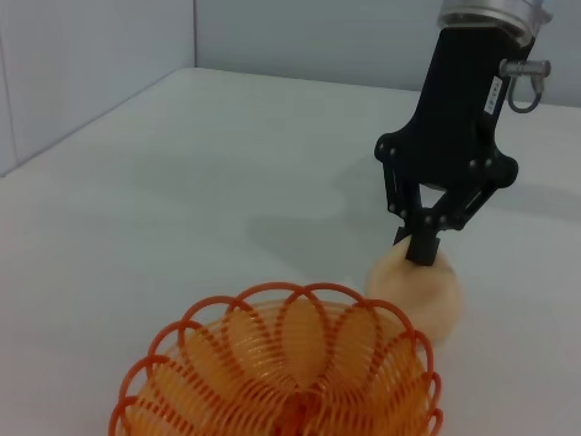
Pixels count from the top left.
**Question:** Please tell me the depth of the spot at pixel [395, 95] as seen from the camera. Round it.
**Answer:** approximately 34 inches

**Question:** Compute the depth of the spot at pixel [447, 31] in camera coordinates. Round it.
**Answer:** approximately 16 inches

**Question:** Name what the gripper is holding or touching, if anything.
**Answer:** A pale, cream-coloured rounded object

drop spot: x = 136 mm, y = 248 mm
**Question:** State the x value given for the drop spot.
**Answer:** The drop spot's x value is 136 mm.

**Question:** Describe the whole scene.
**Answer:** A black robot gripper reaches down to a pale, rounded object on a white surface. In front of it is an orange woven basket with a looped rim. A plain, light-coloured wall or panel stands behind and to the left.

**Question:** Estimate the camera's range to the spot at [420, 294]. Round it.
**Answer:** approximately 17 inches

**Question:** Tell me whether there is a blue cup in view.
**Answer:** No, there isn't.

